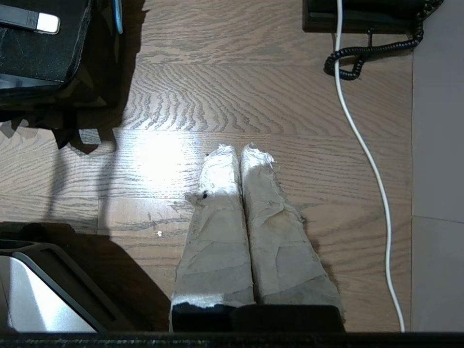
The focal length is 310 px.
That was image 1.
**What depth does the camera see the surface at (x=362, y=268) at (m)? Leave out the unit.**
0.610

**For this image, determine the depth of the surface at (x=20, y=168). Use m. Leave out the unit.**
0.583

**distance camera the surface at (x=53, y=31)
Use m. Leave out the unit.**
0.446

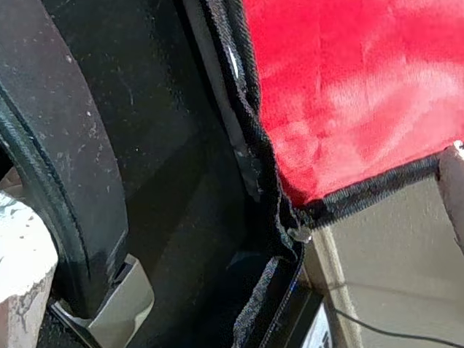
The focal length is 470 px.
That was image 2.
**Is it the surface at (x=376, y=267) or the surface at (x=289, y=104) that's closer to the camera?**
surface at (x=289, y=104)

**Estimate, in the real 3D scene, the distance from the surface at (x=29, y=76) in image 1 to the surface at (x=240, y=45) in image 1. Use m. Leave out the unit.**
0.379

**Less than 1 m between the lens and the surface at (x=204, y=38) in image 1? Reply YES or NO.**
YES

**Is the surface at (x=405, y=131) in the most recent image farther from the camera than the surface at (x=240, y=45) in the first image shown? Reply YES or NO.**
NO

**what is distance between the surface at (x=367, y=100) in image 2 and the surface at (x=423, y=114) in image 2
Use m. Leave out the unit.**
0.031

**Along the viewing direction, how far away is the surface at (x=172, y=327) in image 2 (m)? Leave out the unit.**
0.191

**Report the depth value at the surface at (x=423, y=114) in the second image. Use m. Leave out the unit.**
0.217

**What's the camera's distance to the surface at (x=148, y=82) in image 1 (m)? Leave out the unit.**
0.608

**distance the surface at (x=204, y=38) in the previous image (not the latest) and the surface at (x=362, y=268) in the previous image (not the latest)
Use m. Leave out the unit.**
0.545

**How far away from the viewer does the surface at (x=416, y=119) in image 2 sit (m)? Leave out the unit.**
0.217

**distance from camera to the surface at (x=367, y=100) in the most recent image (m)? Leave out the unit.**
0.206

